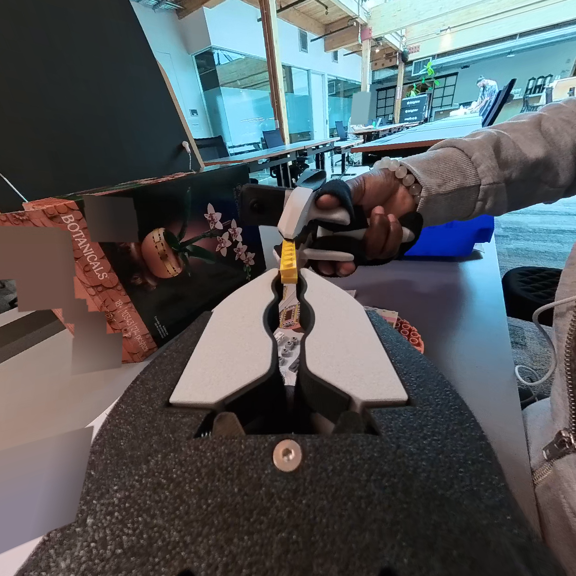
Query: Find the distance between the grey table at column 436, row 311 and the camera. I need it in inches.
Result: Looking through the camera, the grey table at column 436, row 311 is about 12 inches away.
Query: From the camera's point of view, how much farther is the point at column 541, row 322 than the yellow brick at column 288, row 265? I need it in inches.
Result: Seen from the camera, the point at column 541, row 322 lies further off than the yellow brick at column 288, row 265 by about 6 inches.
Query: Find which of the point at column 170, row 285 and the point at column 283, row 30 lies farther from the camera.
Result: Of the point at column 170, row 285 and the point at column 283, row 30, the one farther from the camera is the point at column 283, row 30.
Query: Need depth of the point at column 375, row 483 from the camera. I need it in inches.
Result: In camera coordinates, the point at column 375, row 483 has a depth of 2 inches.
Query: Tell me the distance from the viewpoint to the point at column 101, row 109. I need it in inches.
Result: From where the picture was taken, the point at column 101, row 109 is about 13 inches away.
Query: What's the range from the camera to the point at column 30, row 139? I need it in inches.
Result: The estimated depth of the point at column 30, row 139 from the camera is 11 inches.
